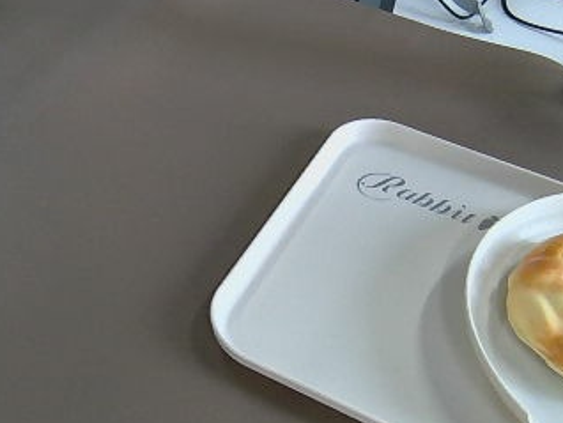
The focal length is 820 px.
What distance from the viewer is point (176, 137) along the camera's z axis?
547 mm

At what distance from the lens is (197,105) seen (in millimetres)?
574

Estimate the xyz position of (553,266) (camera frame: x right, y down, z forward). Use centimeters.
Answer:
(14.4, 3.0, 45.9)

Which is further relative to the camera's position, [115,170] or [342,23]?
[342,23]

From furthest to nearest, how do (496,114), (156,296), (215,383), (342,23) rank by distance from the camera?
(342,23) → (496,114) → (156,296) → (215,383)

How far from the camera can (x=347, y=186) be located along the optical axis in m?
0.530

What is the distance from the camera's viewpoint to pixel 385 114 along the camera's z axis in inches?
23.19

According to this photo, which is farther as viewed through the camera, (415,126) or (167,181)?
(415,126)

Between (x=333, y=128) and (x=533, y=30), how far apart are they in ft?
1.324

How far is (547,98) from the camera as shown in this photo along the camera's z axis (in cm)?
62.0

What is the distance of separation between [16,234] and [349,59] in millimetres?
289

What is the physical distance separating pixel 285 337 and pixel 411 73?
0.266m

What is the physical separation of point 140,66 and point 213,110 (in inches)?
2.81

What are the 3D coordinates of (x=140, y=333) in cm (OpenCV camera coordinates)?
(-7.5, 6.5, 43.1)

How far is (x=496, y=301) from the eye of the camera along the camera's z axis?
0.467 m

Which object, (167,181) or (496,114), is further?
(496,114)

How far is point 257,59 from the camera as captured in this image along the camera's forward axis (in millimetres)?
619

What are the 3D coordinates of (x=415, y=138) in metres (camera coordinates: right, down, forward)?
(0.087, -0.047, 0.558)

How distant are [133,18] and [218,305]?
29.6 cm

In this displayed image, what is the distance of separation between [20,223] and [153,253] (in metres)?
0.083

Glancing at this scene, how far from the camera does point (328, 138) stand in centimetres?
56.4

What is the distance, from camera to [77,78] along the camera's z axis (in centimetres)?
58.0

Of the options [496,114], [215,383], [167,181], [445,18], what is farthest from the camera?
[445,18]
